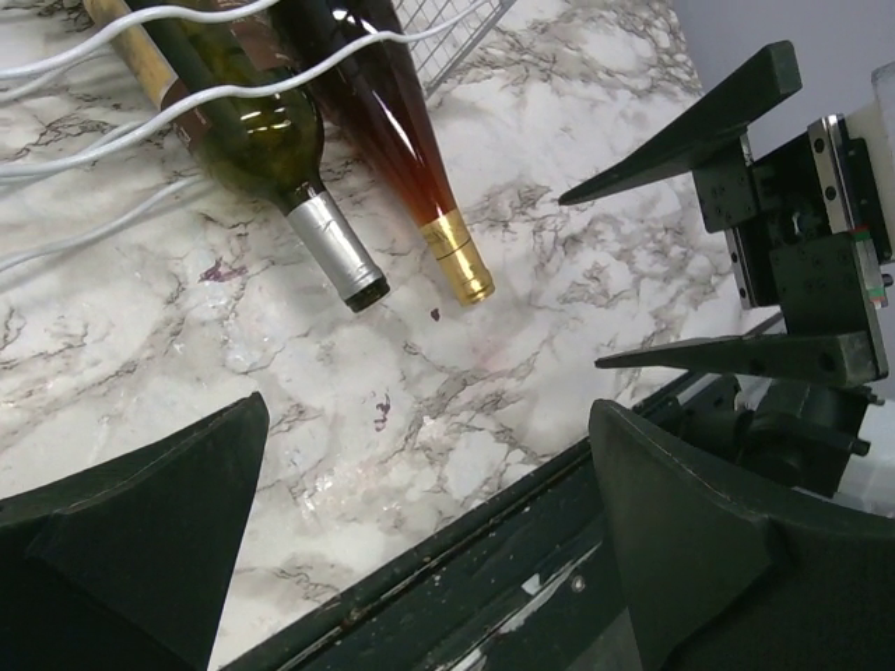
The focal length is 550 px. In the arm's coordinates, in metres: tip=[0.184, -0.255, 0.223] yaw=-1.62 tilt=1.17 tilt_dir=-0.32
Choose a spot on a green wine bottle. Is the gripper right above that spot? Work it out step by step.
Green wine bottle: pixel (259, 146)
Going straight down, the gripper lands at: (255, 439)
Gap right in the image ~ -0.023 m
Gap up in the image ~ 0.149 m
Image right, in the arm's axes = (cos(yaw), sin(yaw)) = (cos(-1.62), sin(-1.62)) = (-0.049, -0.999)
Image up, in the arm's axes = (-sin(yaw), cos(yaw)) = (0.999, -0.049)
Move = gap right * image right + gap up * image up = -0.023 * (-0.049, -0.999) + 0.149 * (0.999, -0.049) = (0.150, 0.016) m
New position = tip + move = (0.184, -0.255) + (0.150, 0.016) = (0.334, -0.239) m
Distance to move = sqrt(0.150**2 + 0.016**2) = 0.151 m
Lined up (within 0.02 m)? 0.151 >= 0.02, so no
